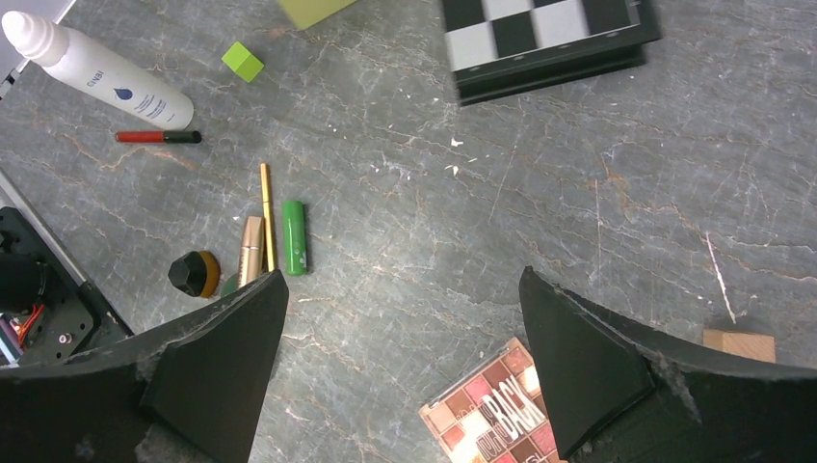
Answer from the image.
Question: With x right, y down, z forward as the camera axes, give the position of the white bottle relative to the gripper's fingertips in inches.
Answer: [-10.2, -6.0, 7.1]

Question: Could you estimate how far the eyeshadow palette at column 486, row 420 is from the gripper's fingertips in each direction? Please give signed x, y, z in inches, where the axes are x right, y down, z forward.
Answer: [2.5, 5.1, 6.9]

